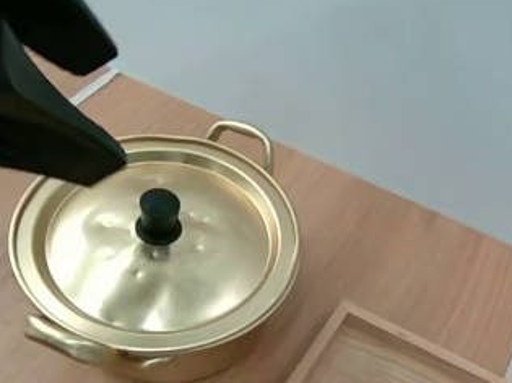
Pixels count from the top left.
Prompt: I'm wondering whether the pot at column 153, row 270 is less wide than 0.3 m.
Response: yes

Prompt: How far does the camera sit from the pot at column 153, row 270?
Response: 36.7 cm, roughly.

